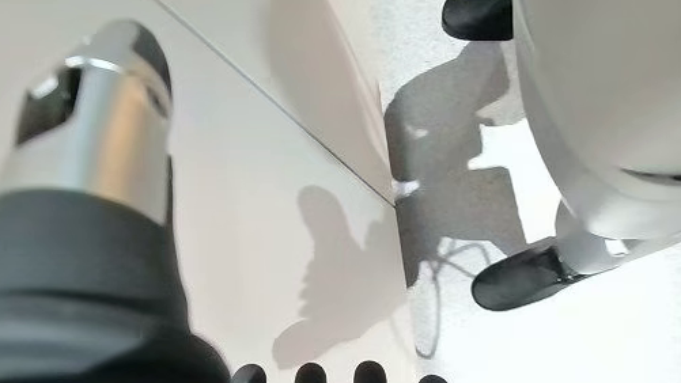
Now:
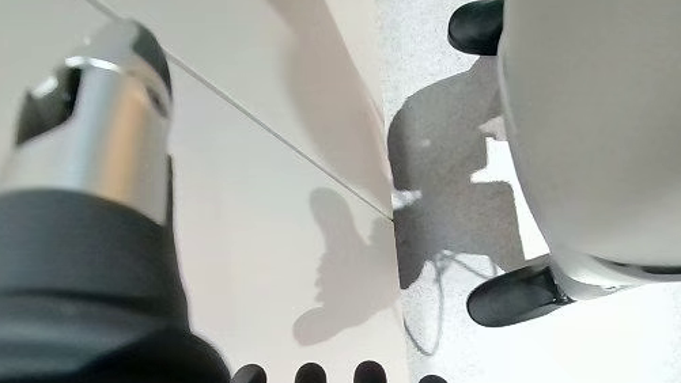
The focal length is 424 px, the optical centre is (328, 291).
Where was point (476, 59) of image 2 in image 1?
[469, 44]
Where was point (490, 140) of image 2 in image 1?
[484, 127]
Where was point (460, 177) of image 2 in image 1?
[458, 163]
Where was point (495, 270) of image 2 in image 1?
[498, 255]
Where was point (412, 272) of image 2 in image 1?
[415, 260]
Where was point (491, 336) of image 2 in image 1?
[496, 320]
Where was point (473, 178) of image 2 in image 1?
[471, 164]
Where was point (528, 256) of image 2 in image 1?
[529, 239]
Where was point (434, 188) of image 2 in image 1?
[433, 175]
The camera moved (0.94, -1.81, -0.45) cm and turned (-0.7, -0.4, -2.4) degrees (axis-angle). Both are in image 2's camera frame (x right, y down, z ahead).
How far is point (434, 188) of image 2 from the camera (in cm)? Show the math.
In image 1: (433, 175)
Lens distortion: small
Corrected for the turn = (433, 175) rotated by (0.7, 0.4, 2.4) degrees = (441, 174)
Shift in y = 174 - 188 = -14 px
Pixels from centre = 174 - 291 = -117 px
Depth = (focal length × move down - pixels from centre × move ahead) / shift = (424 × (-1.81) - (-117) × (-0.45)) / (-14) = (-767.44 - 52.65) / (-14) = -820.09 / (-14) = 58.6 cm
